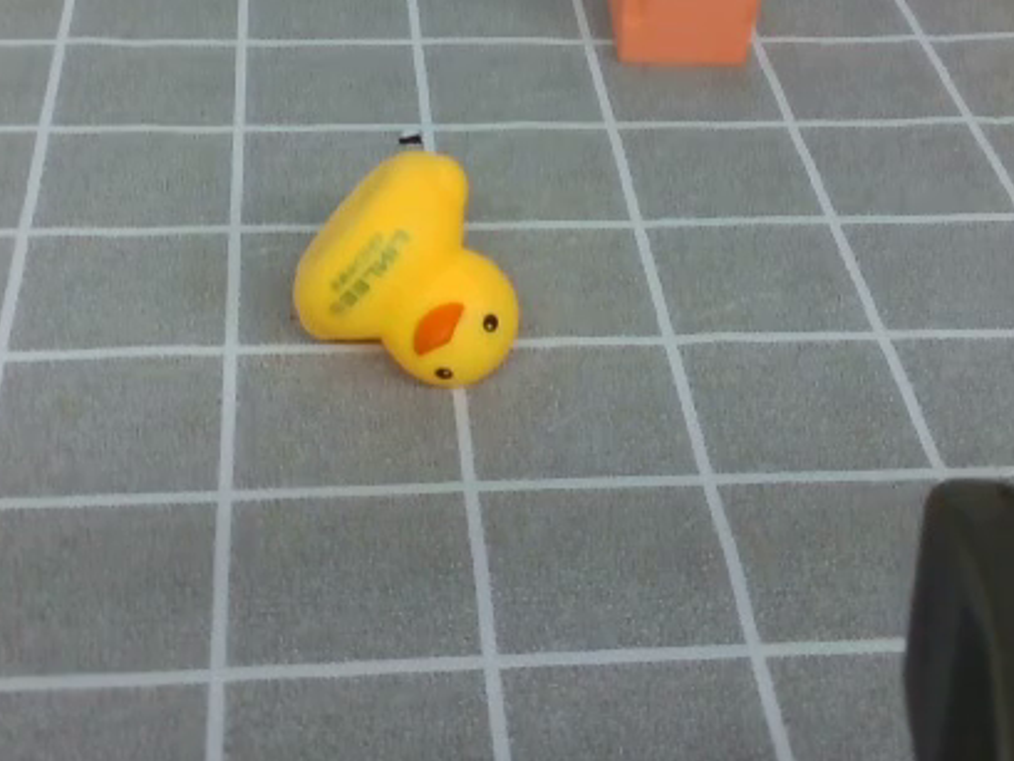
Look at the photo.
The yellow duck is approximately 4.3 centimetres in width.
